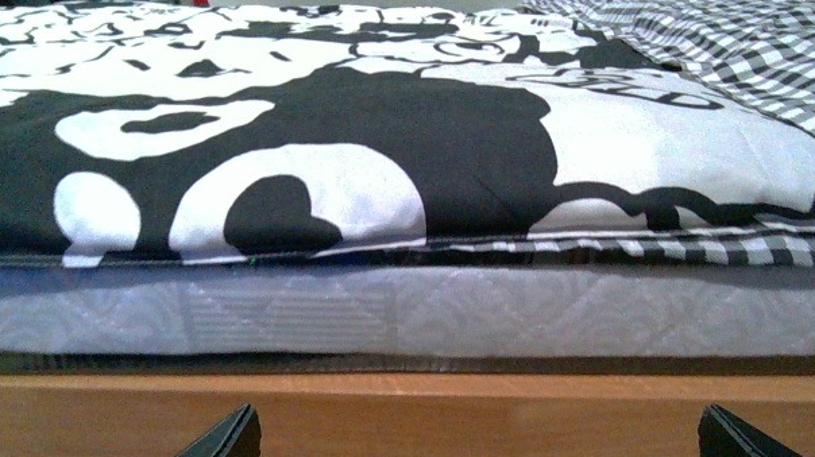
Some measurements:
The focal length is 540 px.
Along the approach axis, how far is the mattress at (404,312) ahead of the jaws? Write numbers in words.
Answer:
Six inches
